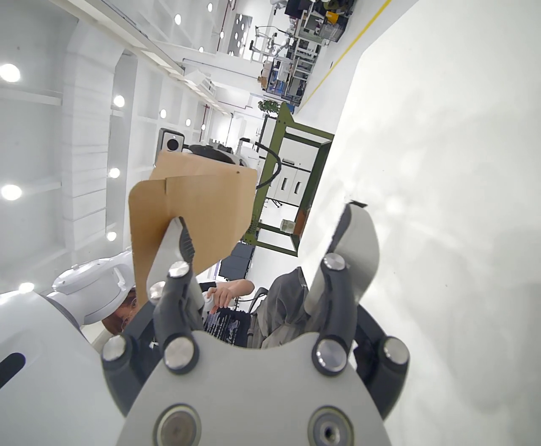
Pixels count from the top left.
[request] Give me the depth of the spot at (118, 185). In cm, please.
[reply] Depth: 429.9 centimetres.
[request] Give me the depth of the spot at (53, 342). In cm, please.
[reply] Depth: 27.1 centimetres.
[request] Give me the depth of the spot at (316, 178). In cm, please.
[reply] Depth: 127.0 centimetres.
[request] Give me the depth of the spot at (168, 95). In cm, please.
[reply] Depth: 489.3 centimetres.
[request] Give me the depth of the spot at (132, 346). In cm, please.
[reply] Depth: 6.6 centimetres.
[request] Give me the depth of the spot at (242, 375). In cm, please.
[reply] Depth: 5.4 centimetres.
